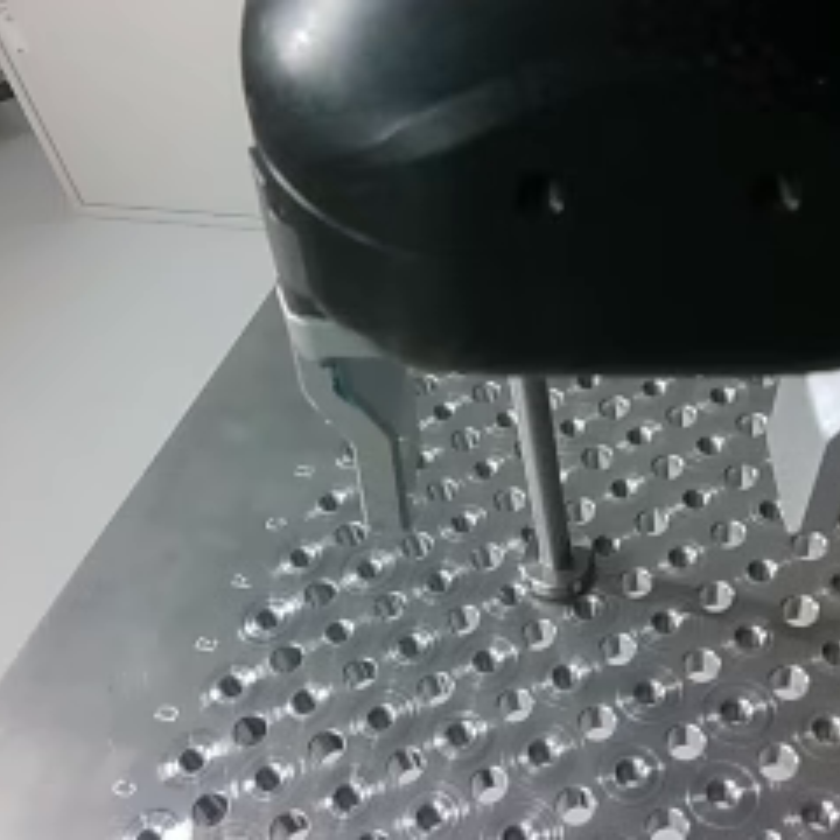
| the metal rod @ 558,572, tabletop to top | 69 millimeters. |
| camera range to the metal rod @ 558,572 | 267 millimeters. |
